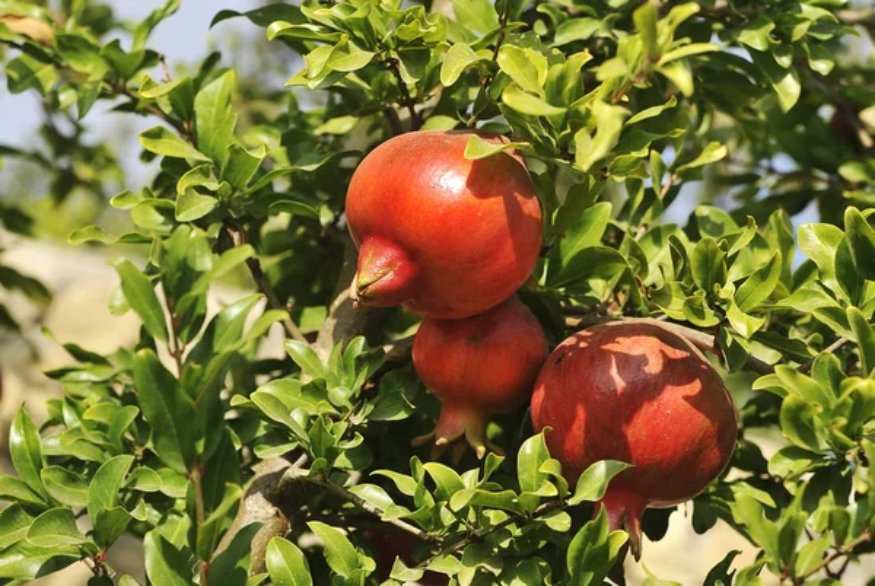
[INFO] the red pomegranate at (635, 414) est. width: 89 mm
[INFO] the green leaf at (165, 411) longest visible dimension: 49 mm
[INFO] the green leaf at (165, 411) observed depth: 576 mm
